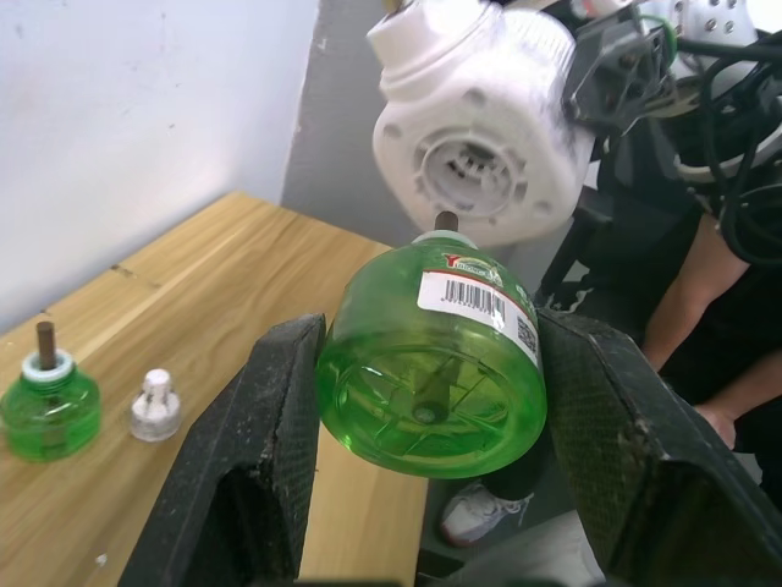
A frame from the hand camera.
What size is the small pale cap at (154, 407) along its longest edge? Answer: approx. 4.3 cm
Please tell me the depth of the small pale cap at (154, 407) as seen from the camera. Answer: approx. 26.9 cm
